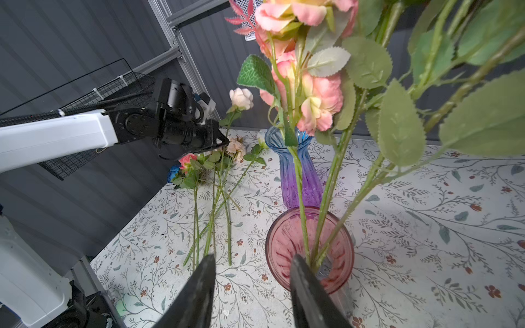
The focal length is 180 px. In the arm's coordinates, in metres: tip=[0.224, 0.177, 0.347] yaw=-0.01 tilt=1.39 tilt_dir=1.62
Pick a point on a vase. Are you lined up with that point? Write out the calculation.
Vase: pixel (285, 244)
Going straight down, the gripper lands: below the image
Gap right in the image ~ 0.001 m
Gap up in the image ~ 0.086 m
Image right, in the arm's axes = (cos(yaw), sin(yaw)) = (cos(-0.01), sin(-0.01)) = (1.000, -0.010)
Image up, in the arm's axes = (-sin(yaw), cos(yaw)) = (0.010, 1.000)
Move = gap right * image right + gap up * image up = 0.001 * (1.000, -0.010) + 0.086 * (0.010, 1.000) = (0.002, 0.086) m
Target = tip + move = (0.224, 0.177) + (0.002, 0.086) = (0.226, 0.263) m
Length of the move = sqrt(0.002**2 + 0.086**2) = 0.086 m
Lined up (within 0.02 m)? 0.086 >= 0.02, so no
